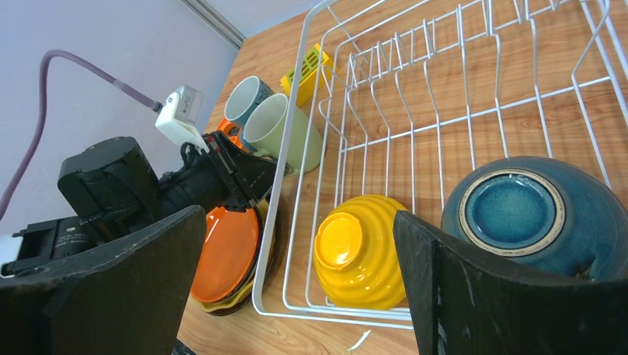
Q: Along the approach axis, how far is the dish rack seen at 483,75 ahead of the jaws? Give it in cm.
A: 24.3 centimeters.
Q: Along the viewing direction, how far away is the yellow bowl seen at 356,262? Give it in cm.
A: 28.6 centimeters.
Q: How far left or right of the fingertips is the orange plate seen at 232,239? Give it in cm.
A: 11.1 centimeters left.
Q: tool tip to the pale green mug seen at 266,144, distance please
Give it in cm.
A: 27.8 centimeters.
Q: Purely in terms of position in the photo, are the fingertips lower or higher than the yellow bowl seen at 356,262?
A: Higher.
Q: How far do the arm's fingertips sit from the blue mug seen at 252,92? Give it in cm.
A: 39.2 centimeters.
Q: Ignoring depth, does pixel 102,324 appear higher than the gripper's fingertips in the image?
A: No.
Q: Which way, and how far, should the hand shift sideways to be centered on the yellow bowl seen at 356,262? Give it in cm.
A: 4.7 centimeters right.
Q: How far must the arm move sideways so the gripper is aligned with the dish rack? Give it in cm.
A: 20.5 centimeters right.
